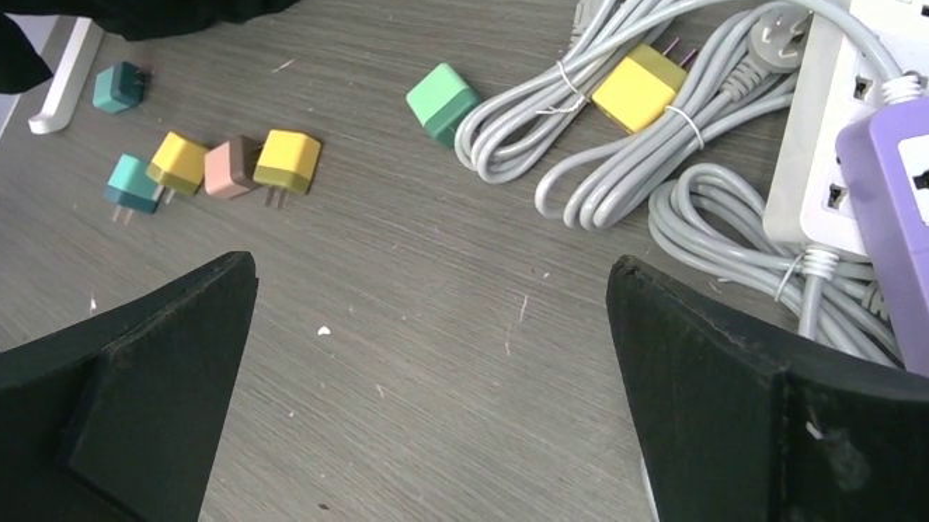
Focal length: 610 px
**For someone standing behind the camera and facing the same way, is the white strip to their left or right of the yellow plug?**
Right.

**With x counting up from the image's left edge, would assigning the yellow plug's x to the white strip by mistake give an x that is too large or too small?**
Too small.

